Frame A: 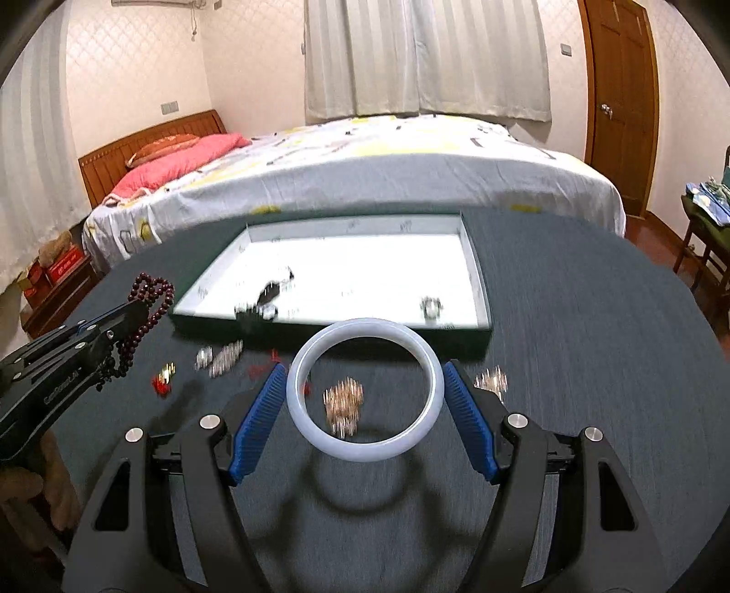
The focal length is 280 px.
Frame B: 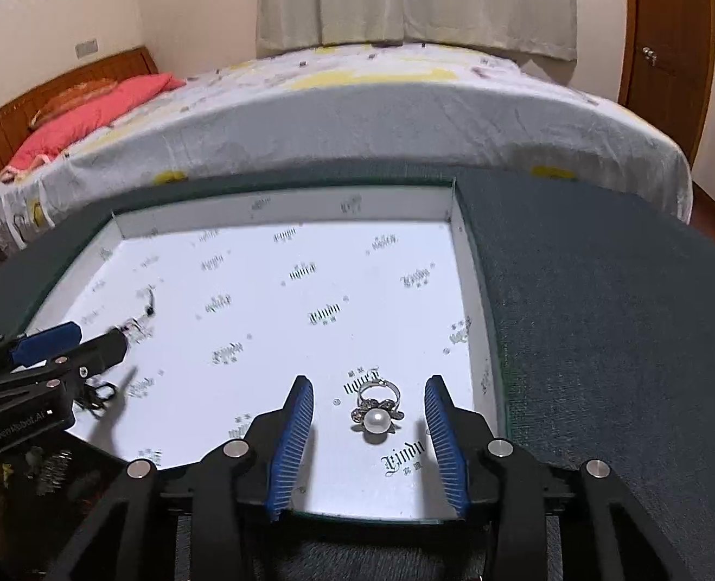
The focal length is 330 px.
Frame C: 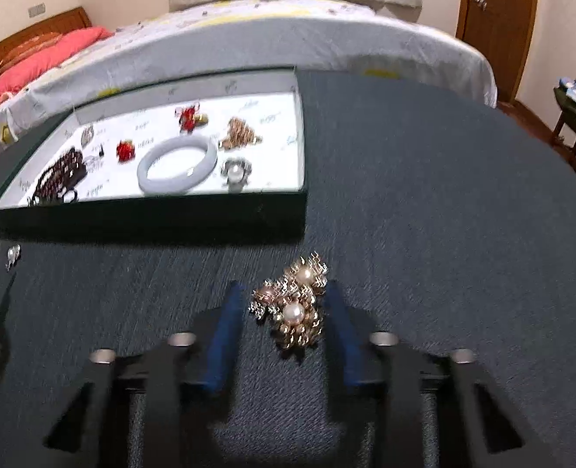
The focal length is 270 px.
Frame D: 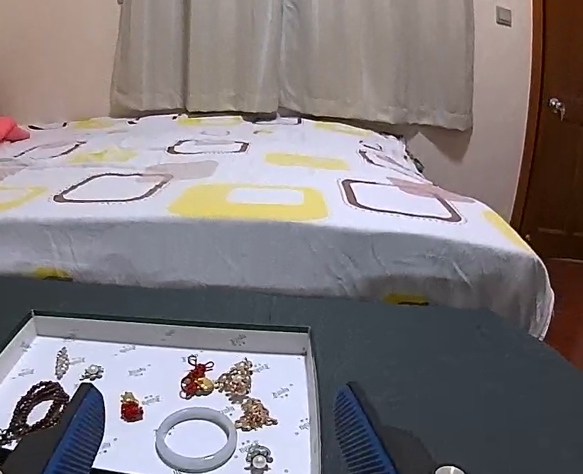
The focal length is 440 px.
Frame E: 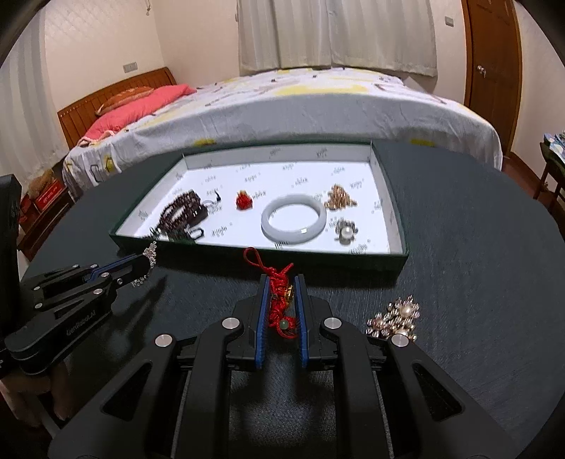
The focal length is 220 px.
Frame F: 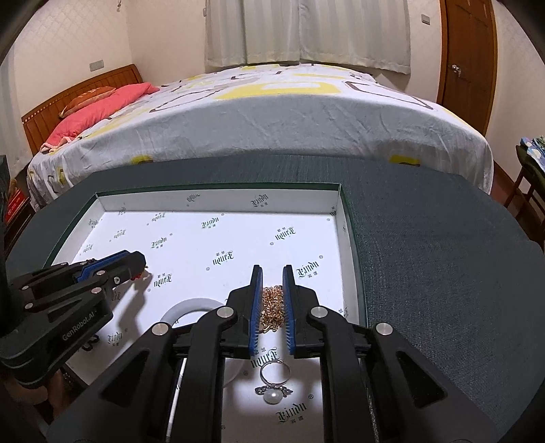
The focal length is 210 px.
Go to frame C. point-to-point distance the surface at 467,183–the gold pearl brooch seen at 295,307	18.2 centimetres.
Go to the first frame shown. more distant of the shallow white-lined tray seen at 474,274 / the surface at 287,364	The shallow white-lined tray seen at 474,274.
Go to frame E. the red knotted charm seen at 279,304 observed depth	12.1 centimetres.
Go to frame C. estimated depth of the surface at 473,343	11.0 centimetres.
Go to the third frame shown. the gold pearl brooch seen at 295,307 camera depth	11.2 centimetres.
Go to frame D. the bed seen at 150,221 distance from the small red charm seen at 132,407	35.2 centimetres.
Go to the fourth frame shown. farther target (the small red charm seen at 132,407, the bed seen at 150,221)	The bed.
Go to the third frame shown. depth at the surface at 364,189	18.4 centimetres.
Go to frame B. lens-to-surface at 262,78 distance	68.6 centimetres.
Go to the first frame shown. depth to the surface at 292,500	13.9 centimetres.
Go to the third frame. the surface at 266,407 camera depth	10.1 centimetres.
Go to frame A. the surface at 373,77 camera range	140.6 centimetres.
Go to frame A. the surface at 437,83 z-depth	135.5 centimetres.
